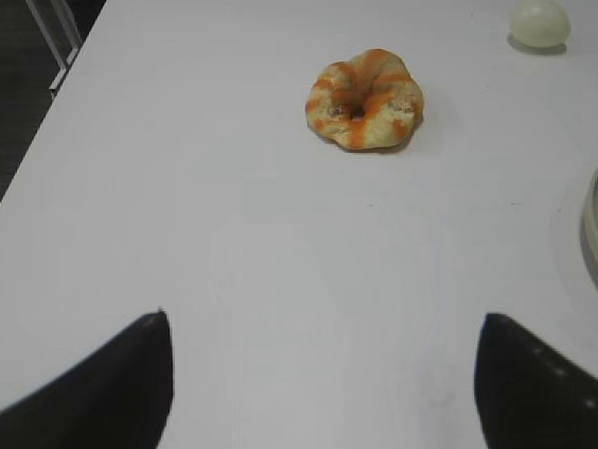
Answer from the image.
From this vantage point, how far off is the spot at (538, 434), in cm?
Answer: 9.1
For this image, determine the depth of the spot at (84, 69). I need it in cm.
Answer: 52.6
Depth estimate for the spot at (490, 334), please. I need it in cm.
Answer: 11.0
The spot at (165, 63) — depth, in cm?
Answer: 52.8
Order the spot at (7, 2) and the spot at (162, 333) by distance to the camera: which is closest?
Answer: spot at (162, 333)
How far does the camera sit from the spot at (228, 410), in cm?
Answer: 31.4
Please determine how far apart the spot at (165, 63) and the spot at (84, 69) are. I need it in cm.
Answer: 8.0
How much distance lies between the spot at (490, 334) and the spot at (7, 2), point to point, in cm?
Answer: 242.0
